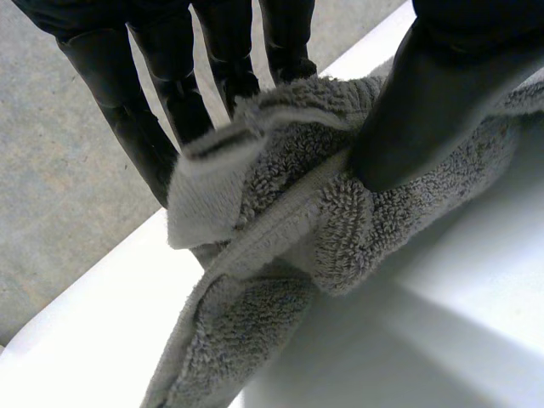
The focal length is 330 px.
Is the spot at pixel (57, 126) nearer than 100 centimetres to the camera or not? Answer yes or no.
yes

Is the spot at pixel (176, 266) nearer than 20 centimetres to the camera or not? Answer yes or no.
no

Is the spot at pixel (10, 120) nearer than 100 centimetres to the camera or not? Answer yes or no.
yes

Is the spot at pixel (123, 354) nearer than 70 centimetres to the camera or not? Answer yes or no.
yes

